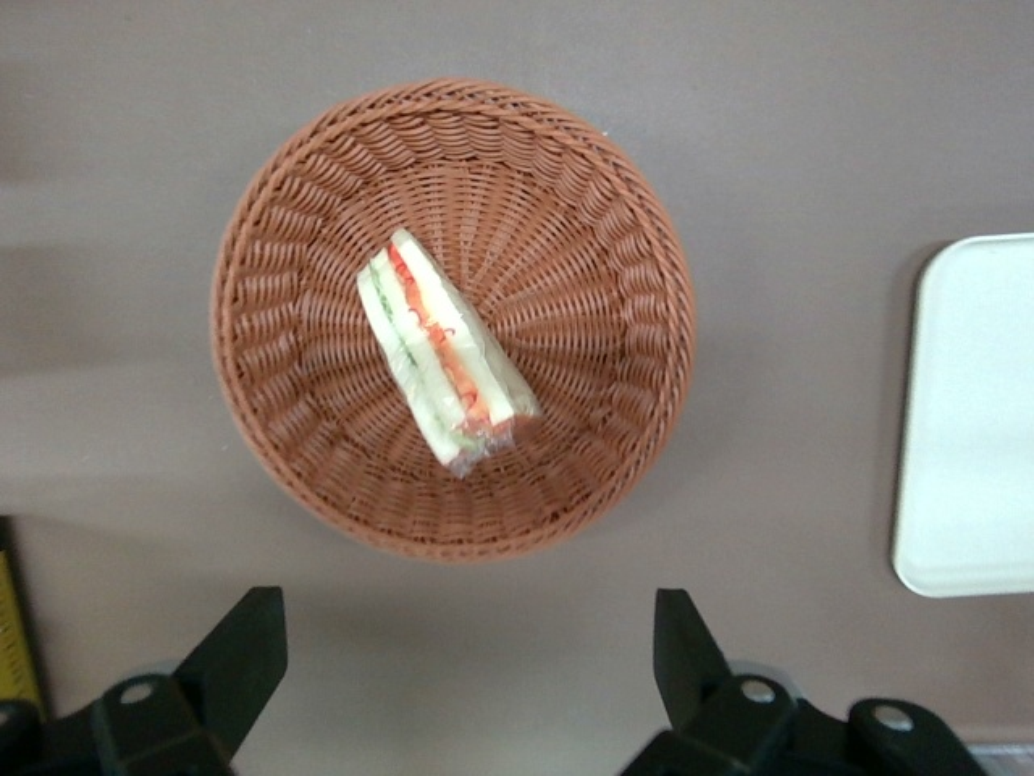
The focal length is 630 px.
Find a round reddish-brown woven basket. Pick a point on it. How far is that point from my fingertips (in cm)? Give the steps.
Where the fingertips would meet: at (474, 597), depth ≈ 16.3 cm
Round reddish-brown woven basket: at (540, 219), depth ≈ 39.6 cm
Forward = object depth - fingertip depth = 39.6 - 16.3 = 23.3 cm
Right of the fingertips ≈ 2.4 cm
Down from the fingertips ≈ -16.4 cm
Distance = √(forward² + right² + down²) = √(23.3² + 2.4² + (-16.4)²) = 28.6 cm
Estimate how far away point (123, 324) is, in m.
0.43
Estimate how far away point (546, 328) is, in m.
0.41
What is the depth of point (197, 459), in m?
0.46
